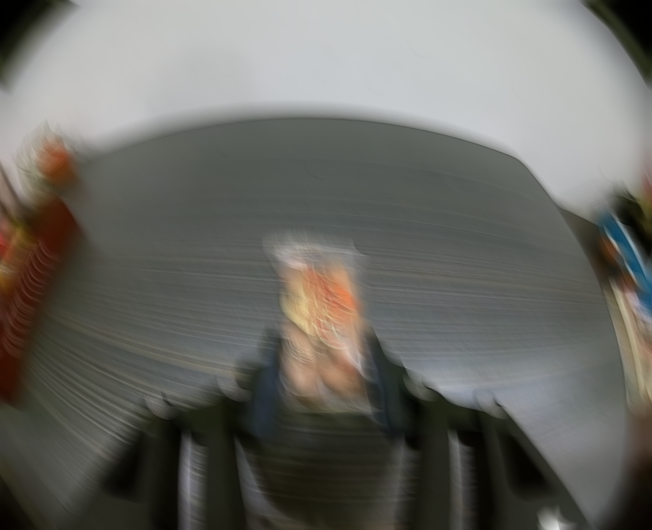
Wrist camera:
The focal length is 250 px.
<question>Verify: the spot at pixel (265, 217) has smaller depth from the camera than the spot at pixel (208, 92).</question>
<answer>yes</answer>
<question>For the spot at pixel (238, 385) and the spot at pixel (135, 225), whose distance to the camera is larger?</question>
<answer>spot at pixel (135, 225)</answer>
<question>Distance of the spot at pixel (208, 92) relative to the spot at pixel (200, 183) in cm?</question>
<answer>24.5</answer>
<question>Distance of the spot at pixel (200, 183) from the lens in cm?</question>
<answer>22.2</answer>
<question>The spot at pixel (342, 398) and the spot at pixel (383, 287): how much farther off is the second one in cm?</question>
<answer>5.9</answer>
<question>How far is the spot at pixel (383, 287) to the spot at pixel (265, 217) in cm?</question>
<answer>10.6</answer>
